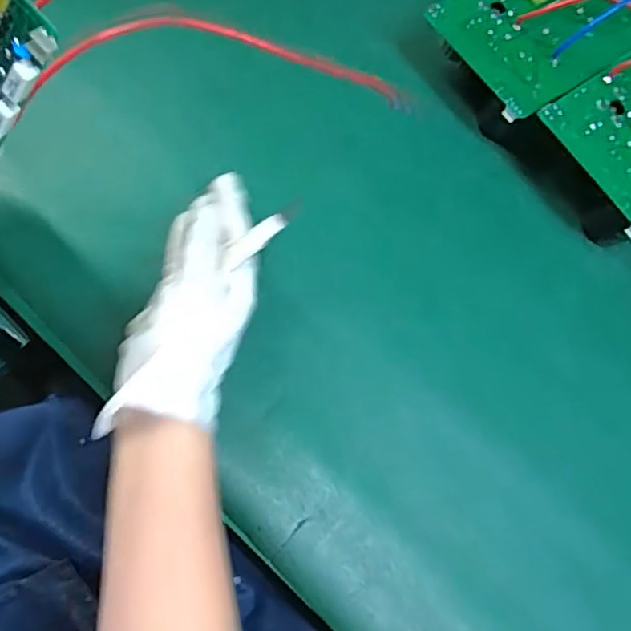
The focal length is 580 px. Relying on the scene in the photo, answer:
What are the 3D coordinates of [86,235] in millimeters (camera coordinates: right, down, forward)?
(-162, -57, 391)

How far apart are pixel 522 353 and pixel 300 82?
256 mm

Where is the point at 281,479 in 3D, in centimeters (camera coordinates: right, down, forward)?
(-2.4, 10.1, 38.1)

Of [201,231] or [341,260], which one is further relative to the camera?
[341,260]

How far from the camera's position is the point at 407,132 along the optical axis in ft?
1.511

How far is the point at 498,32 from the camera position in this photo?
435 mm

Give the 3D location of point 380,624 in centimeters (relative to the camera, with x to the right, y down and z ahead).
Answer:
(3.4, 17.6, 37.1)

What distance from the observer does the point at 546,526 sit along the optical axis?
405 mm

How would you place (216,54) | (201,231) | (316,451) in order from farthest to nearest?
(216,54) → (316,451) → (201,231)

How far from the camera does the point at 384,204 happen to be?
447 millimetres

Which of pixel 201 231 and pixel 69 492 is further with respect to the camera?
pixel 69 492

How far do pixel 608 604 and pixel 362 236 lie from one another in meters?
0.269

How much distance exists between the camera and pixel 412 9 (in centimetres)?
49.2

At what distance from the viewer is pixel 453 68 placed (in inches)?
19.08

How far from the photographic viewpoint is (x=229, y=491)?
375 millimetres

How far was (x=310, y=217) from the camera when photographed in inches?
17.02

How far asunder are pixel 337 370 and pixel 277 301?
6.1 cm

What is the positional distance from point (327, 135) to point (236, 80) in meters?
0.084

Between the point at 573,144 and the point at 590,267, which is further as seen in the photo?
the point at 590,267

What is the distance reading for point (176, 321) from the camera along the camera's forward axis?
0.316 metres

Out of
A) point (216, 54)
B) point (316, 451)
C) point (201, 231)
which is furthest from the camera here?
point (216, 54)

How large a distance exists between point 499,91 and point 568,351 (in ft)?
0.619

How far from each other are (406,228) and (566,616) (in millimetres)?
258
